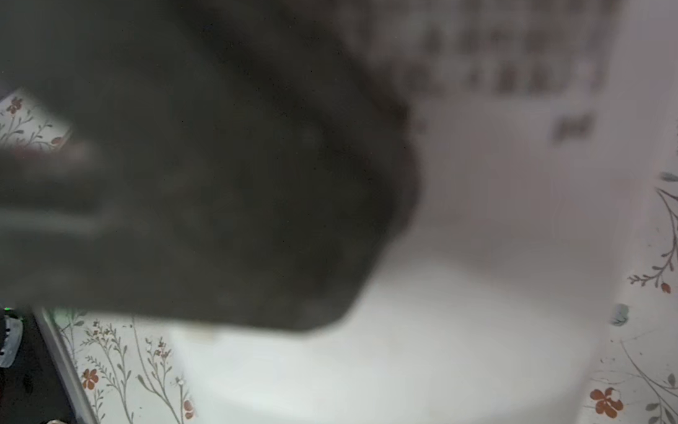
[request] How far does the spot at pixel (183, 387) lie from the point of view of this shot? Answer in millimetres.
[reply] 309 mm
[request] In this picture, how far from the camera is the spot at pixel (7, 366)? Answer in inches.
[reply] 13.7 in
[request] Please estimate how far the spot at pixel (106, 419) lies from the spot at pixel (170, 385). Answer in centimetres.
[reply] 5.3 cm
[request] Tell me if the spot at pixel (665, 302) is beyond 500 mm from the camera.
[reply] no
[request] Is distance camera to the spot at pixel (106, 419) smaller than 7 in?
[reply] no
